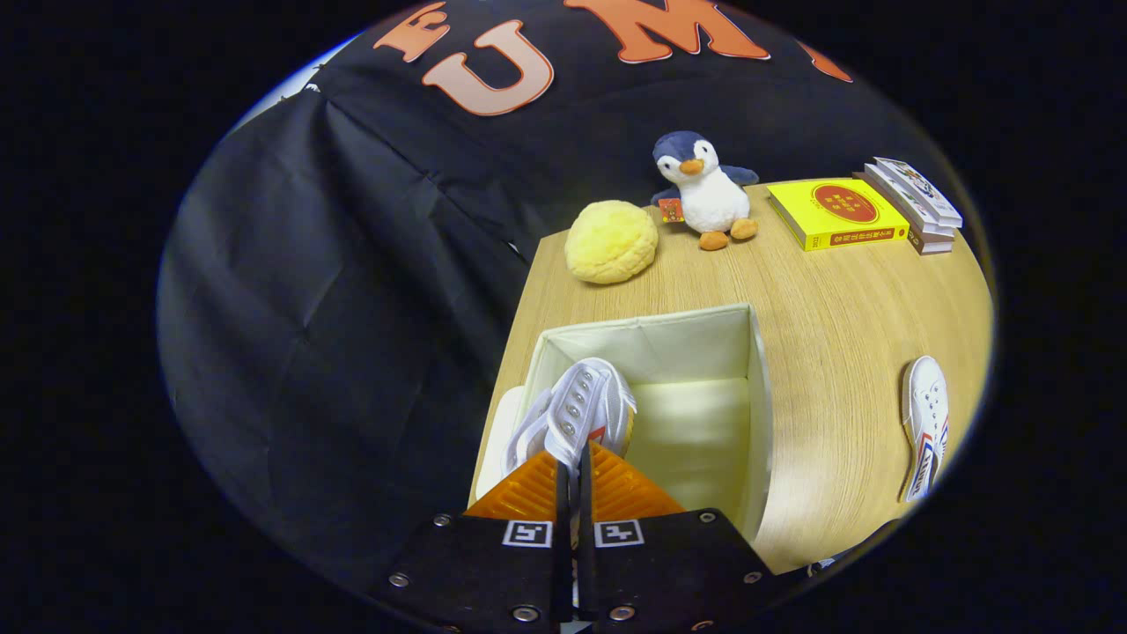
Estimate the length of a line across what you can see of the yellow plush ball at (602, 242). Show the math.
Physical size ≈ 14.1 cm
Edges: (565, 242), (656, 242)
Size in pixels = 656 - 565 = 91 px
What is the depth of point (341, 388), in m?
0.46
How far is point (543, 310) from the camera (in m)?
0.53
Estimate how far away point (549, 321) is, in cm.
50.7
